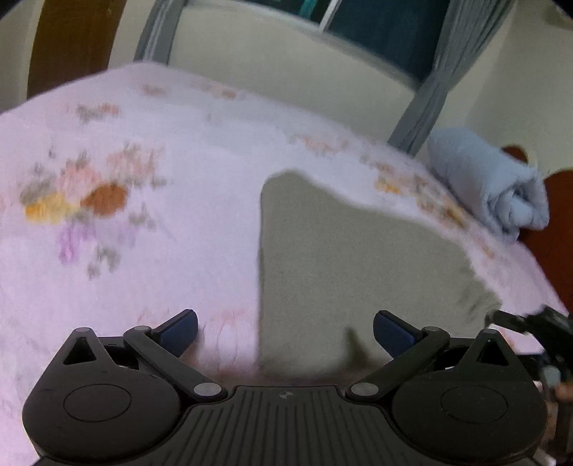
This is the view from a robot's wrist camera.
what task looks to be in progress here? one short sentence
A piece of cloth is being folded or handled on a bed.
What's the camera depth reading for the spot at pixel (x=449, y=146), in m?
1.009m
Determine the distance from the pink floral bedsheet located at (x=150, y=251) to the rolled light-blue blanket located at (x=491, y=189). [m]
1.035m
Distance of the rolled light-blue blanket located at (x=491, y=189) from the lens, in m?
0.750m
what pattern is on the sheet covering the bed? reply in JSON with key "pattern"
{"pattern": "floral"}
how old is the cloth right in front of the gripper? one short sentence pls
I can't tell its age from the photo.
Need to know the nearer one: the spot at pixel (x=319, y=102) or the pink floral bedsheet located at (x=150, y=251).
the pink floral bedsheet located at (x=150, y=251)
